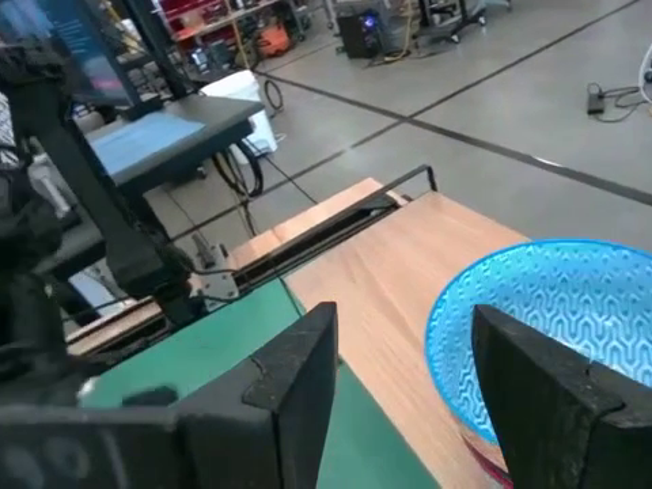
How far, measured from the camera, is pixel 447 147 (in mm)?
2831

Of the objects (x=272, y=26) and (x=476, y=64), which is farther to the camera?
(x=272, y=26)

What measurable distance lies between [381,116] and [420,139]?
2.117 feet

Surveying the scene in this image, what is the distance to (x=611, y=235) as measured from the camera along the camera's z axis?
1.76 metres

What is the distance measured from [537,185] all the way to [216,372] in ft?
6.85

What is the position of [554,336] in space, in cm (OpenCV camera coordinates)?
(11.4, 4.6, 20.9)

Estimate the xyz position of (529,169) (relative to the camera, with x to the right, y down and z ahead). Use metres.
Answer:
(1.130, -0.419, 2.355)

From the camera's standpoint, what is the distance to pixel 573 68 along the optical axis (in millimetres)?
3246

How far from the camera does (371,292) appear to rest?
39.7cm

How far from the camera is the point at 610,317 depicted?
0.20 m

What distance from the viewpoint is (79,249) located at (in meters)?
1.02

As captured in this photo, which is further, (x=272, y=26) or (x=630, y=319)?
(x=272, y=26)

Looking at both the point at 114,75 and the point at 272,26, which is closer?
the point at 114,75

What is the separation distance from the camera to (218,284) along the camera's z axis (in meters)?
0.75

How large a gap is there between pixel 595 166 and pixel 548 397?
8.442 feet

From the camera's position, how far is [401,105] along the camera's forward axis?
3604 millimetres

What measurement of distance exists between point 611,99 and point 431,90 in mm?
1416

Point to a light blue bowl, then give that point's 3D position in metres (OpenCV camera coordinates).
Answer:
[594, 326], at (0.129, 0.040, 0.199)
